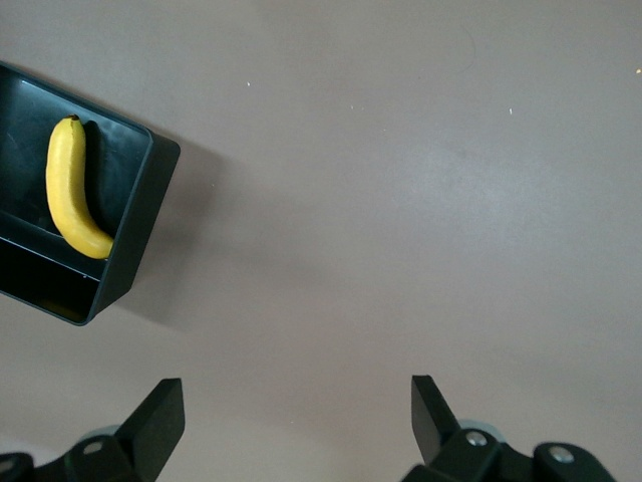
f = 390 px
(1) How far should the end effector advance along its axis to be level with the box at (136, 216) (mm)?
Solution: 297 mm.
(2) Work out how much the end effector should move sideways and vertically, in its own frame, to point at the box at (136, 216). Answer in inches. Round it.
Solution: Move the gripper 8 in left and 2 in up.
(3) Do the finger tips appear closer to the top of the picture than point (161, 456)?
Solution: Yes.
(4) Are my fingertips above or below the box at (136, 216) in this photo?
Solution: In the photo, the fingertips are below the box at (136, 216).
